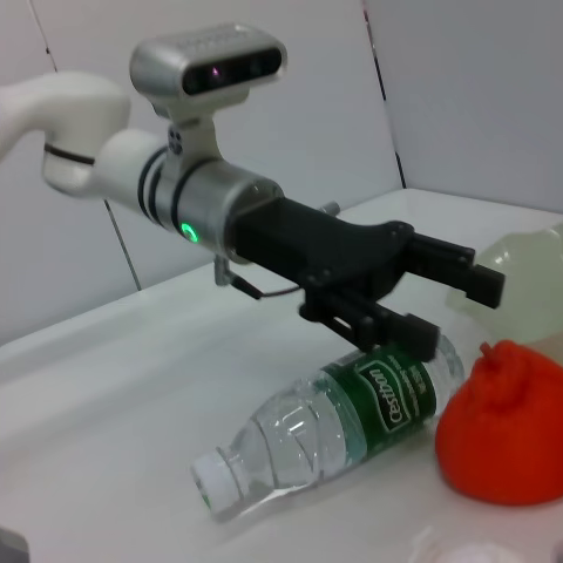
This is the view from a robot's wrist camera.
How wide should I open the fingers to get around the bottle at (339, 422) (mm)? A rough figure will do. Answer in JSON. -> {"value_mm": 58}
